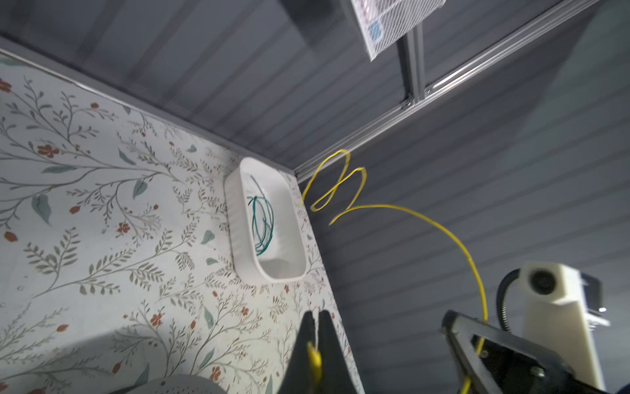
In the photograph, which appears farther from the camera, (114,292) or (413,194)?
(413,194)

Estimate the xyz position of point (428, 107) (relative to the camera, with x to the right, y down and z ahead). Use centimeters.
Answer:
(33.8, -25.2, 66.4)

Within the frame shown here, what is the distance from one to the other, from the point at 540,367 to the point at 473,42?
0.654 m

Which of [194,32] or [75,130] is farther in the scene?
[194,32]

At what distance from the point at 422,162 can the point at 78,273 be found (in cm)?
72.2

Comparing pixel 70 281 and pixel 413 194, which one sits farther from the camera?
pixel 413 194

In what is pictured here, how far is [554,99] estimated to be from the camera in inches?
20.72

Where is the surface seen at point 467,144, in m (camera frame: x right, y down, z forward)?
(0.414, -0.134, 0.602)

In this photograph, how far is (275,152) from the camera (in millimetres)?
692

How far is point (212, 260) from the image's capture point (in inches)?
14.36

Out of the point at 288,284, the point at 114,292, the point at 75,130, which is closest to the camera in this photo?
the point at 114,292

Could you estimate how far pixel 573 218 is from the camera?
1.591 ft

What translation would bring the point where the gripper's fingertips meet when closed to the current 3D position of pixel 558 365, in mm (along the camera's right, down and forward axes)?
(173, 61, 62)

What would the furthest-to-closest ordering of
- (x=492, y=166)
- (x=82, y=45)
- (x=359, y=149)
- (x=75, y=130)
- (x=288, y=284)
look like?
(x=359, y=149) → (x=492, y=166) → (x=288, y=284) → (x=82, y=45) → (x=75, y=130)

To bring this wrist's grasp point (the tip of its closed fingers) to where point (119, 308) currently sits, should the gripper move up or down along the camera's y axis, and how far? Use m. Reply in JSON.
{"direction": "down", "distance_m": 0.064}

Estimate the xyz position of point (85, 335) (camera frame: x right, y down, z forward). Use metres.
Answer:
(-0.224, 0.126, 0.214)

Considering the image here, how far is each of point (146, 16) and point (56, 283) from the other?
0.319 m

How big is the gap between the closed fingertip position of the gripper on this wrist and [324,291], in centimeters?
56.6

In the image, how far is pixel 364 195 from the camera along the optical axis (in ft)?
2.371

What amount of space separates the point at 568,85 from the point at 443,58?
285 millimetres

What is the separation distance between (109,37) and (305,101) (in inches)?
13.83

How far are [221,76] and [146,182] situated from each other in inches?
8.63

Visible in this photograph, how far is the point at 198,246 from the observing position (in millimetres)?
354

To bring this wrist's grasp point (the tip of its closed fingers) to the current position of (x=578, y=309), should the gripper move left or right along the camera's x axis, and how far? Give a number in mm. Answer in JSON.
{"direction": "right", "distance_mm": 205}

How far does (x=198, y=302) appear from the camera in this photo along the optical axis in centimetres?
31.8

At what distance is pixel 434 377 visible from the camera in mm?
570

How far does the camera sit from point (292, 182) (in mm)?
735
